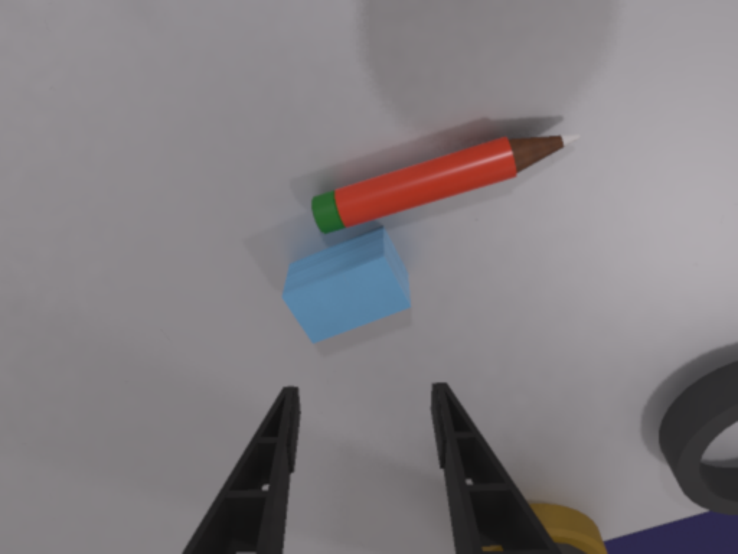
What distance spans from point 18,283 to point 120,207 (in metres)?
0.071

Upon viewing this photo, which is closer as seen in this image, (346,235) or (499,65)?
(499,65)

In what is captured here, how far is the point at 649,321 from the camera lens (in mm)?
288

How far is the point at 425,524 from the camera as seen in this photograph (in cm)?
37.8

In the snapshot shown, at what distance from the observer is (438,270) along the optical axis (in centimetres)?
27.3

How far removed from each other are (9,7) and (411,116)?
0.501 ft

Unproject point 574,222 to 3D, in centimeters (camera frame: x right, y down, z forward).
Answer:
(9.0, -2.4, 25.9)

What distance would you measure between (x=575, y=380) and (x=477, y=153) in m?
0.146

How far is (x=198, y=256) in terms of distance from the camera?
270 millimetres

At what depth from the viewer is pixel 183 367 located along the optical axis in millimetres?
307

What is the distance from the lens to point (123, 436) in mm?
336

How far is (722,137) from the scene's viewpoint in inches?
9.37

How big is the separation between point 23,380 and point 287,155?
19.6 centimetres

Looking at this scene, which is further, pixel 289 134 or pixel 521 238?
pixel 521 238

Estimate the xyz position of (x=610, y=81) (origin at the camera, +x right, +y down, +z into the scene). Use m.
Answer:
(0.093, -0.075, 0.226)

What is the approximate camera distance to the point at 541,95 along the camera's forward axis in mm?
229

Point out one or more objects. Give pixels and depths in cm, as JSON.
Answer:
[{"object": "block", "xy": [348, 286], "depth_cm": 24.6}, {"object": "marker", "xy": [431, 181], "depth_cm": 23.2}]

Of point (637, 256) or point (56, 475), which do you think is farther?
point (56, 475)
